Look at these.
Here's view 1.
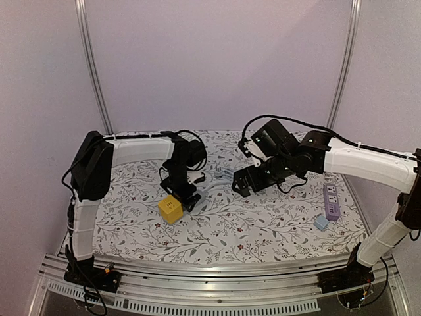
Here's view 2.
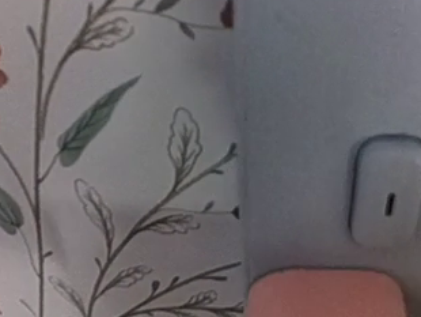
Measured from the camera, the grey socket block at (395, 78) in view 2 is 5.4 cm away.
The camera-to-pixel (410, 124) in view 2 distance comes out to 5.7 cm.
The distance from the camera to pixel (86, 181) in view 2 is 10.6 cm.
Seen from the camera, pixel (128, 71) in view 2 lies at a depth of 9.0 cm.
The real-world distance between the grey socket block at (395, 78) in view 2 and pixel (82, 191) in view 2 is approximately 7.8 cm.
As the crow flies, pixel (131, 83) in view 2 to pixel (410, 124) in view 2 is 5.5 cm.
